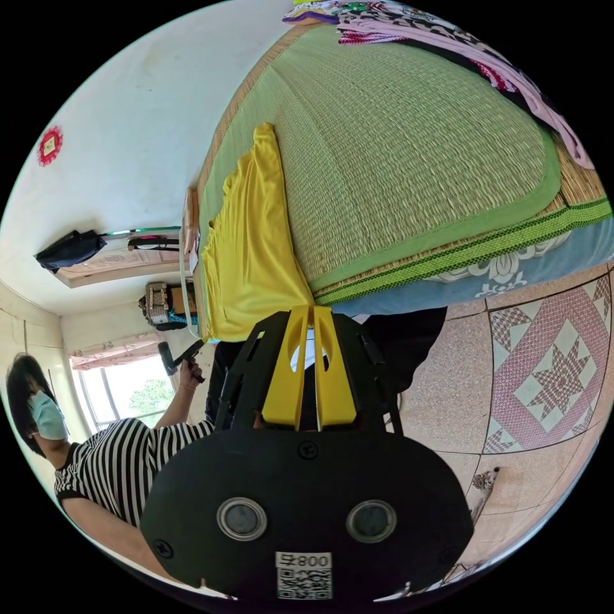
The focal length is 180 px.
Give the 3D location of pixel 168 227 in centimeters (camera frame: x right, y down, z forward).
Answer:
(-125.9, -74.4, 120.3)

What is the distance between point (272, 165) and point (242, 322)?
344 millimetres

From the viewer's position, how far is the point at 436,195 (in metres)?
0.10

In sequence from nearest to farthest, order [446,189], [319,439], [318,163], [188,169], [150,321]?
[319,439]
[446,189]
[318,163]
[188,169]
[150,321]

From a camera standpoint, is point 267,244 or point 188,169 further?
point 188,169

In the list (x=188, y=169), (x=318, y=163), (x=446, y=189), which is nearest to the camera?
(x=446, y=189)

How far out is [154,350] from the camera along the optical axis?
2344 millimetres

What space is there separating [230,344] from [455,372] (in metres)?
0.91

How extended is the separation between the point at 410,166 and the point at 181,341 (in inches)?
138.56

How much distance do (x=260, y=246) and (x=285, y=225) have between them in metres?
0.07

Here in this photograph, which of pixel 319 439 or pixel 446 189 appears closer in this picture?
pixel 319 439

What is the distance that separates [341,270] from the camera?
18.3 centimetres

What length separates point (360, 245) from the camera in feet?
0.53

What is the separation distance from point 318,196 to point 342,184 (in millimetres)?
40

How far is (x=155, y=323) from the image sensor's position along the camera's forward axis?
7.057 feet

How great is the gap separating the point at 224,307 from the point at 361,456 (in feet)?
1.89

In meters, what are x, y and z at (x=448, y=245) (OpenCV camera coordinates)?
(0.104, -0.049, 0.106)

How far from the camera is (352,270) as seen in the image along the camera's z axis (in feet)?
0.56

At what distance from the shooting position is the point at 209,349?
289.2 centimetres

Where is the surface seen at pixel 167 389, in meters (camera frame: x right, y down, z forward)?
(-2.572, 1.408, 2.455)

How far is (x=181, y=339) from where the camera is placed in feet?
8.74

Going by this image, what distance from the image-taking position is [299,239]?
0.765 ft
